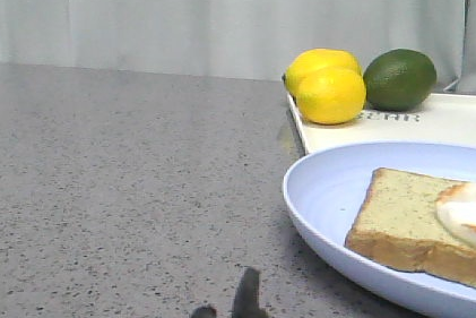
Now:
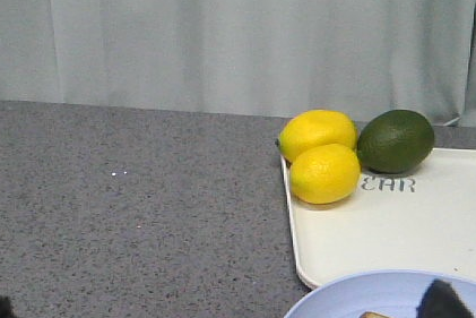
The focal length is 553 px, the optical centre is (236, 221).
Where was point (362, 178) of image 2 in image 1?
[367, 112]
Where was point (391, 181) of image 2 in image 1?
[396, 115]
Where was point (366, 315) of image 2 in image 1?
[380, 169]
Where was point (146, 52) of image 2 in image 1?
[155, 15]
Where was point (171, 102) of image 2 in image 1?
[178, 67]
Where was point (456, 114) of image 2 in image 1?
[454, 77]
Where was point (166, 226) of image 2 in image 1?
[176, 135]
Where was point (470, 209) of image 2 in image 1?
[475, 132]
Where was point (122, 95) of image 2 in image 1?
[131, 60]
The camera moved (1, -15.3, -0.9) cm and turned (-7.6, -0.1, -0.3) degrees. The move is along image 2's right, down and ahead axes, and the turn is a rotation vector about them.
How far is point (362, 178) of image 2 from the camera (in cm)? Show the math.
Same point in image 1: (367, 112)
Lens distortion: small
With the camera's turn undone = (367, 112) rotated by (7.6, 0.1, 0.3) degrees = (374, 34)
Parallax in y = 34 − 178 = -144 px
Pixels from centre = 34 − 221 = -187 px
Depth = (focal length × move down − pixels from centre × move ahead) / parallax = (553 × (-15.3) − (-187) × (-0.9)) / (-144) = (-8460.9 − 168.3) / (-144) = -8629.2 / (-144) = 59.9 cm
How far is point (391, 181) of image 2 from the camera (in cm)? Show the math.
Same point in image 1: (396, 115)
Lens distortion: small
With the camera's turn undone = (396, 115) rotated by (7.6, 0.1, 0.3) degrees = (403, 37)
Parallax in y = 37 − 181 = -144 px
Pixels from centre = 37 − 221 = -184 px
Depth = (focal length × move down − pixels from centre × move ahead) / parallax = (553 × (-15.3) − (-184) × (-0.9)) / (-144) = (-8460.9 − 165.6) / (-144) = -8626.5 / (-144) = 59.9 cm
